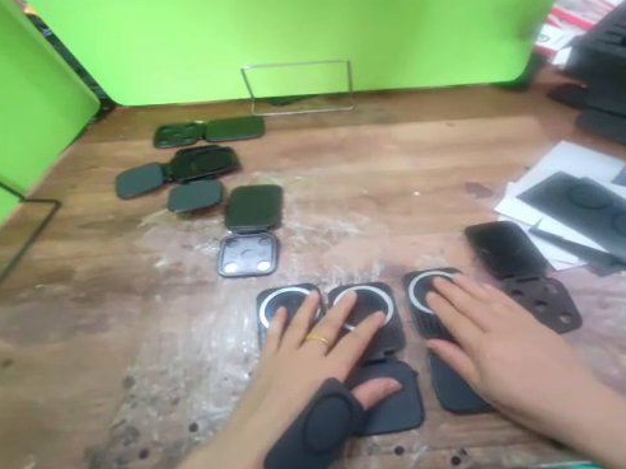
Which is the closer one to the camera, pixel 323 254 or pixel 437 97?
pixel 323 254

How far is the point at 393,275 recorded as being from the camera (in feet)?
1.308

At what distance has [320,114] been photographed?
0.556 m

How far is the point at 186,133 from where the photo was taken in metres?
0.557

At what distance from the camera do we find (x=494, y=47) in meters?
0.489

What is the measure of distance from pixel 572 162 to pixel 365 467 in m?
0.452

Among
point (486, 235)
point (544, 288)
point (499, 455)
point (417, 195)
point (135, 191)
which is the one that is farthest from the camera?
point (135, 191)

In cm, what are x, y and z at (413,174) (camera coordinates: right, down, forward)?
(12.1, -9.6, 47.1)

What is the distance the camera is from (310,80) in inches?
21.48

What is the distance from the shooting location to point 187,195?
19.17 inches

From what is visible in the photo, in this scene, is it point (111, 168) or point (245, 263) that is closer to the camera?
point (245, 263)

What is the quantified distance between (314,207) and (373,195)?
70mm

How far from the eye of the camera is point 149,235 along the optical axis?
468 mm

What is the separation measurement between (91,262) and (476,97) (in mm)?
571

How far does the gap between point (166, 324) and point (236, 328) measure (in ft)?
0.219

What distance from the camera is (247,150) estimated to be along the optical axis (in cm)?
52.4

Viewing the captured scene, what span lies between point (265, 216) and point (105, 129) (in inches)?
13.02

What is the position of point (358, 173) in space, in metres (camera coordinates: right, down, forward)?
(0.055, -0.099, 0.482)

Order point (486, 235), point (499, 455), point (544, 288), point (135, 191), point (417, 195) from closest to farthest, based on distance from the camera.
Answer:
point (499, 455), point (544, 288), point (486, 235), point (417, 195), point (135, 191)

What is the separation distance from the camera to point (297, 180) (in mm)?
487

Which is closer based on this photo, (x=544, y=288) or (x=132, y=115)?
(x=544, y=288)

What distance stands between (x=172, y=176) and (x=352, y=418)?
1.271 ft

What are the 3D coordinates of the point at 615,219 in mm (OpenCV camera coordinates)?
(315, -20, 392)
